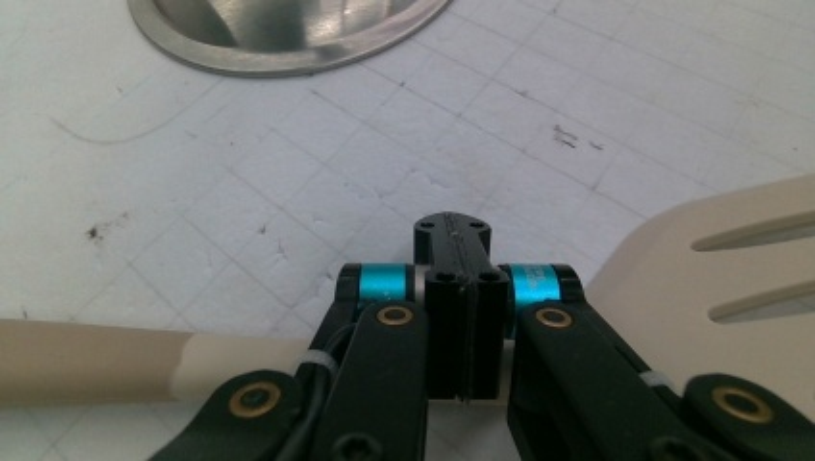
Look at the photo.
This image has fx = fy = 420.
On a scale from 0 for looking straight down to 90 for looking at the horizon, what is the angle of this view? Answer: 26°
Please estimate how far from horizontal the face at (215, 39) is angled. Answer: 5°
